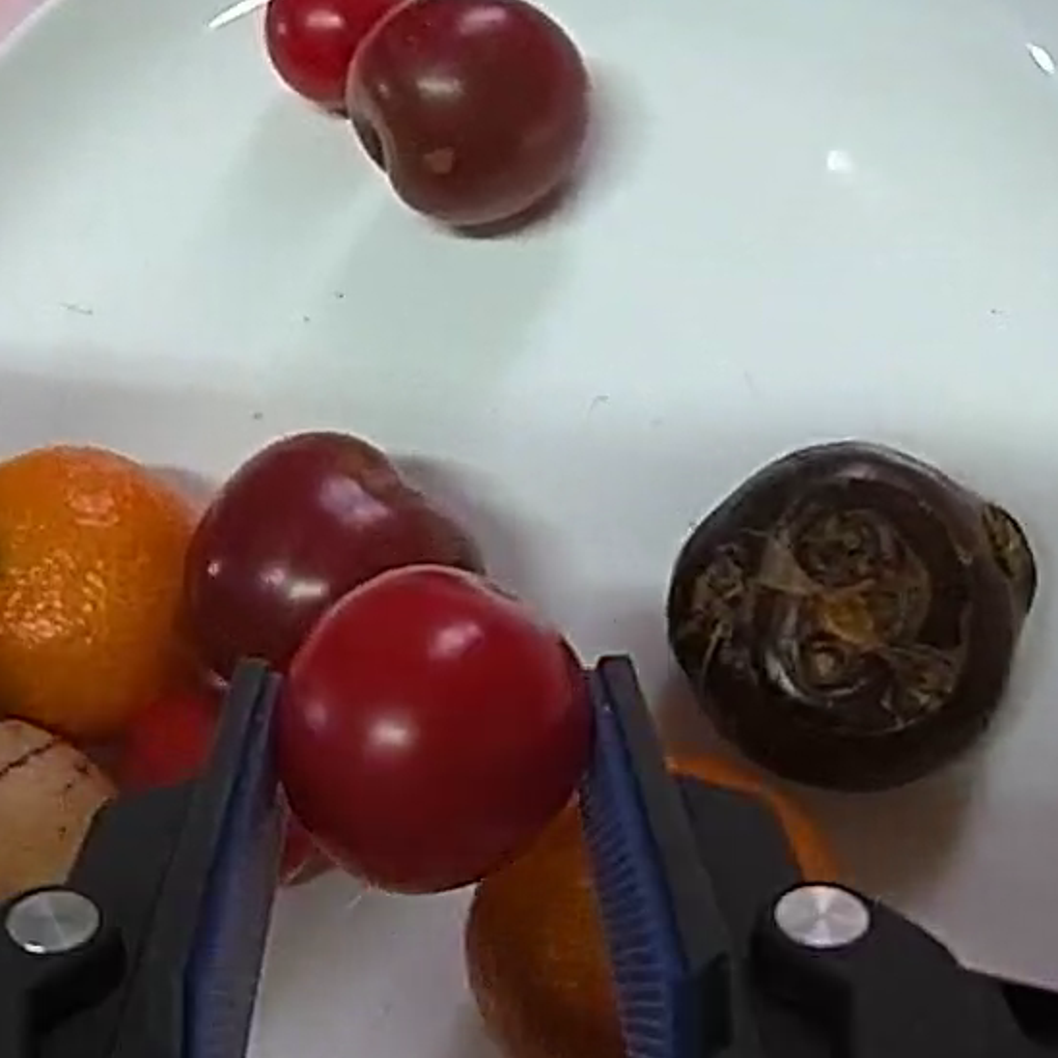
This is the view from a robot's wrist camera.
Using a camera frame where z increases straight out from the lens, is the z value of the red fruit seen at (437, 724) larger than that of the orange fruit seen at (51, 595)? no
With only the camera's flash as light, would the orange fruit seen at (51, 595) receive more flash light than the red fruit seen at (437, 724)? no
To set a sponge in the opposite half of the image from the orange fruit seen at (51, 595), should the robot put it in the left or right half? right
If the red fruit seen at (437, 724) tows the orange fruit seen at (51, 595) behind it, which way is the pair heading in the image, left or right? right
